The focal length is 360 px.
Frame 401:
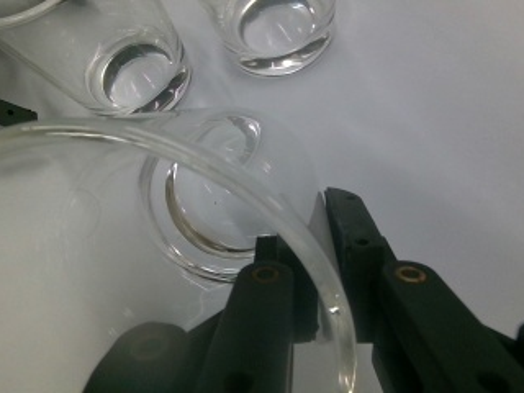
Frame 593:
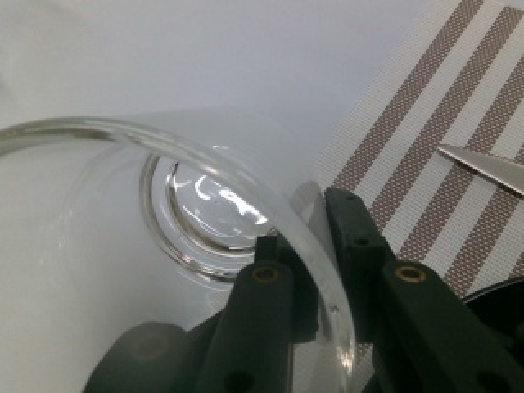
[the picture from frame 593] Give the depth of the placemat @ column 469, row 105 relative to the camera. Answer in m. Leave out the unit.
0.181
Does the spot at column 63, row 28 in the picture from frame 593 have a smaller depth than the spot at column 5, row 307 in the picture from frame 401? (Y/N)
N
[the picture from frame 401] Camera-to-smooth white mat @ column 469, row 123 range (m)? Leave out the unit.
0.162
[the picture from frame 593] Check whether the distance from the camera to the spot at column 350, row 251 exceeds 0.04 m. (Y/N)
Y
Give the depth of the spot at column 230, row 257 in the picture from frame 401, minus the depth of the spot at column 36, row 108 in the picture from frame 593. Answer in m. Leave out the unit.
-0.094
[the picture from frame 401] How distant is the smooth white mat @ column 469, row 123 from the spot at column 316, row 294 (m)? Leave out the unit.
0.133
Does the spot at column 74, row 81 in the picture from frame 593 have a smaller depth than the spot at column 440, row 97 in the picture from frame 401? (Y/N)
N
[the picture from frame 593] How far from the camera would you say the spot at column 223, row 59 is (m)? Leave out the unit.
0.223
